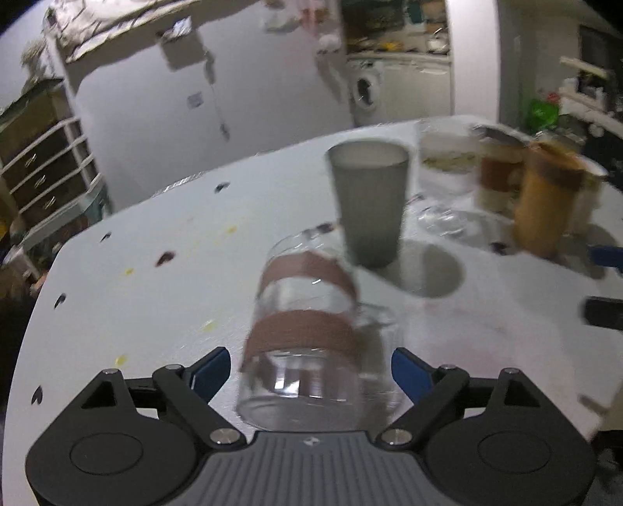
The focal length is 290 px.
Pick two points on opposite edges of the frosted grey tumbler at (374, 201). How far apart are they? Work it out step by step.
Actual size: about 5.7 cm
Opposite edges: (340, 209), (405, 195)
Apparent size = sqrt((405 - 340)^2 + (209 - 195)^2) = 66 px
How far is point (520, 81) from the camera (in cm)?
114.5
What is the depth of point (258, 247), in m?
0.339
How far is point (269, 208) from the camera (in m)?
0.399
